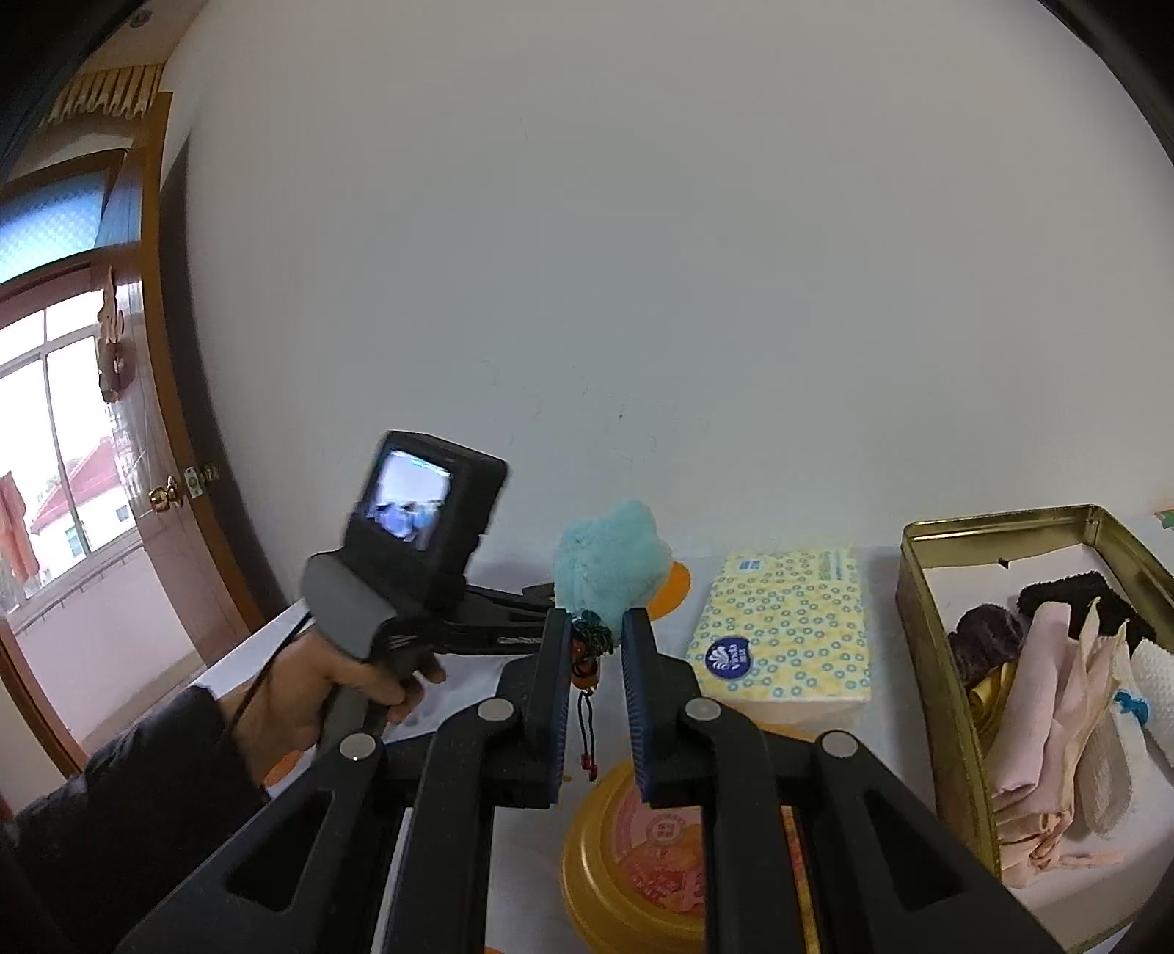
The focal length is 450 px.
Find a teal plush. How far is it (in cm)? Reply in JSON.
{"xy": [613, 561], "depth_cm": 12.1}
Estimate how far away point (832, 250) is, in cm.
24.6
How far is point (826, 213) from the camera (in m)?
0.234
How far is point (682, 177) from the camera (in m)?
0.260
